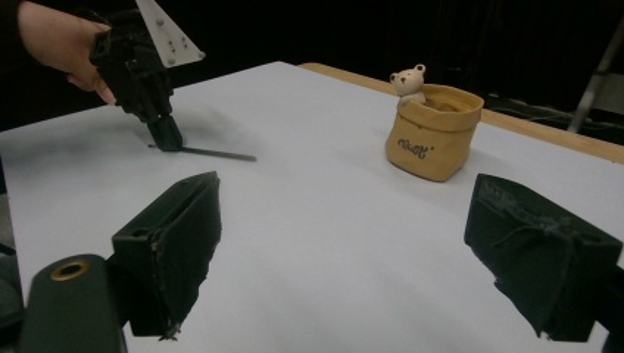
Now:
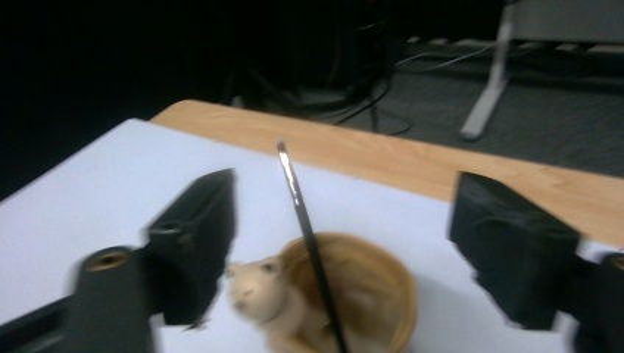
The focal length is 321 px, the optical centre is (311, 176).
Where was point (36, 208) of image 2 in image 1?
[222, 88]
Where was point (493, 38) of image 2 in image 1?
[573, 109]
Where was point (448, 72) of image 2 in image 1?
hidden
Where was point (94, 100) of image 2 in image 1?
[226, 64]
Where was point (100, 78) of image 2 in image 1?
[235, 49]
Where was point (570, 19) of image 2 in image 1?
out of view
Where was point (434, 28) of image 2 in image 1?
[517, 89]
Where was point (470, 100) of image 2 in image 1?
hidden
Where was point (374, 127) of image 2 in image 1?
hidden
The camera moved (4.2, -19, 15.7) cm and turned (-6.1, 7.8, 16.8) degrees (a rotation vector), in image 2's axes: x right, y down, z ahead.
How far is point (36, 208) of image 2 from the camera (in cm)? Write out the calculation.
Match in image 1: (222, 88)
Lens distortion: small
Without the rotation = (222, 88) rotated by (6.1, -7.8, -16.8) degrees = (140, 84)
Parallax in y = 84 − 208 = -124 px
Pixels from centre = 84 − 176 = -92 px
Depth = (focal length × move down − pixels from centre × move ahead) / parallax = (321 × (-19) − (-92) × 15.7) / (-124) = (-6099 − (-1444.4)) / (-124) = -4654.6 / (-124) = 37.5 cm
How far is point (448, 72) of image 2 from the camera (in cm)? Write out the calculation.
Match in image 1: hidden, so can't triangulate
Estimated depth ≈ 167.0 cm
